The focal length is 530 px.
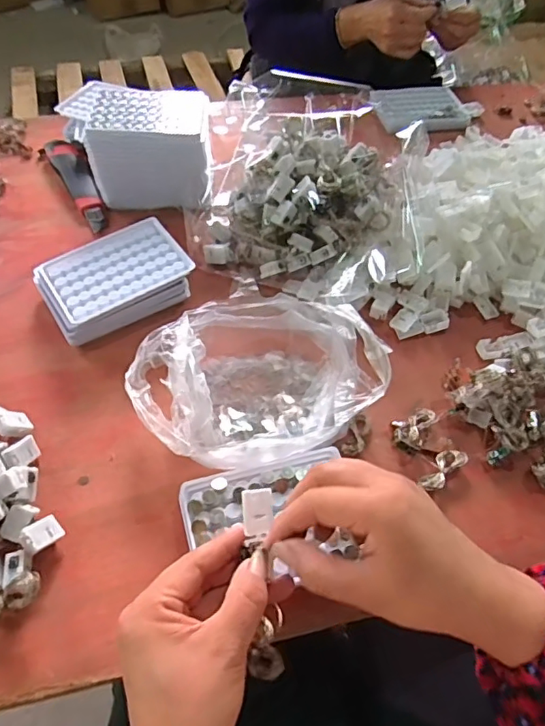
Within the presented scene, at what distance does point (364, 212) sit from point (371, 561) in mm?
401

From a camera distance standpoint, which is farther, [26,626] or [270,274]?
[270,274]

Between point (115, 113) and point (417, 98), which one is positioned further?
point (417, 98)

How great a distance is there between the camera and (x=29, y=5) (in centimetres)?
215.1

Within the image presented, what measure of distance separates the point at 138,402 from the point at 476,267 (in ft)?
1.204

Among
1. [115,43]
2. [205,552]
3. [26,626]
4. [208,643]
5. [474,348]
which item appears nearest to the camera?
[208,643]

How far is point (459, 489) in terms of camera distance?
44.5 cm

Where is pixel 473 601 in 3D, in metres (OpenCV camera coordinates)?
(0.104, 0.123, 0.272)

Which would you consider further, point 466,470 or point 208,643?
point 466,470

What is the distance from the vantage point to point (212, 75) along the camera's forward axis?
5.571 feet

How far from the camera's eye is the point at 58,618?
369 mm

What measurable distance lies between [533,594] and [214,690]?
0.177m

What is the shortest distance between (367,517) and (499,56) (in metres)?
1.641

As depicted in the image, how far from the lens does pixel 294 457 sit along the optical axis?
0.435m

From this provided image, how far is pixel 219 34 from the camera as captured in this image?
7.314 feet

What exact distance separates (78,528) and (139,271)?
0.811ft

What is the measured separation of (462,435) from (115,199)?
463 millimetres

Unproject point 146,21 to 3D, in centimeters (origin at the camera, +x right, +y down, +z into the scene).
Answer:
(-47.4, -128.0, 197.7)

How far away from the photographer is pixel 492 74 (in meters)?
1.473

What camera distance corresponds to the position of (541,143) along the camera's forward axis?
0.697m

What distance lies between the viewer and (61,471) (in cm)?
43.4

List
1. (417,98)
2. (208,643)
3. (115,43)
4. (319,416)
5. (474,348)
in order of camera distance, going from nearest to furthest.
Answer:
(208,643) → (319,416) → (474,348) → (417,98) → (115,43)

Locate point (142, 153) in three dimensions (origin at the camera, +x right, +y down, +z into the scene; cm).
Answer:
(-14.3, -23.1, 58.2)
